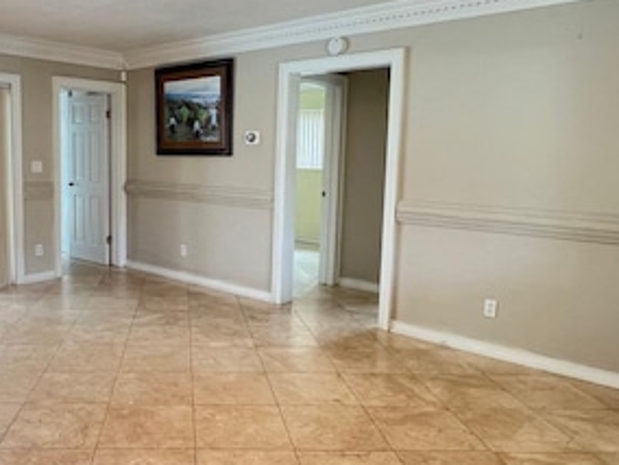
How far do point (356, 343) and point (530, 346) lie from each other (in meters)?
1.02

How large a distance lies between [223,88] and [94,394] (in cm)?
299

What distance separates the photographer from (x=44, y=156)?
491cm

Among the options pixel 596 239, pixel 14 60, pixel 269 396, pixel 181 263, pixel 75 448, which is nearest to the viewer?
pixel 75 448

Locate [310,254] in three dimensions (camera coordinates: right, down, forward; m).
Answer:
(-0.08, 0.26, 6.95)

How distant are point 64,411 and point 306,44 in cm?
321

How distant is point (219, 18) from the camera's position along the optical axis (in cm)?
413

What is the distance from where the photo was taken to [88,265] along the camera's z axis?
233 inches

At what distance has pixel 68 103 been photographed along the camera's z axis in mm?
6060

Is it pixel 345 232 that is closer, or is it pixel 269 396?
pixel 269 396

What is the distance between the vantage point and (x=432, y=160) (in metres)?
4.05

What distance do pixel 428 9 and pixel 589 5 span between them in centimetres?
87

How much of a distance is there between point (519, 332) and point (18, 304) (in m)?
3.68

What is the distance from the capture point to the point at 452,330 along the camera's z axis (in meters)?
4.13

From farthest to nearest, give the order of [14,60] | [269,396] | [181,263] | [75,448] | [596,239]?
[181,263], [14,60], [596,239], [269,396], [75,448]

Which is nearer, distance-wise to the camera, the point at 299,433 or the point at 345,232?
the point at 299,433

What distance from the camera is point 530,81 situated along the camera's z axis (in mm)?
3666

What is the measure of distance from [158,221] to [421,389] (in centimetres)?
327

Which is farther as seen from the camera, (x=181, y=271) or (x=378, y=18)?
(x=181, y=271)

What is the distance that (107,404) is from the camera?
2727 mm

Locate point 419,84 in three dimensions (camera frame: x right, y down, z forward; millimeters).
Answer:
(678, -1010, 4031)

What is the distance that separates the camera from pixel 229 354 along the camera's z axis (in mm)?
3589

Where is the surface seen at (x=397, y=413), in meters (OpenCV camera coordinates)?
(0.39, 0.90, 3.00)
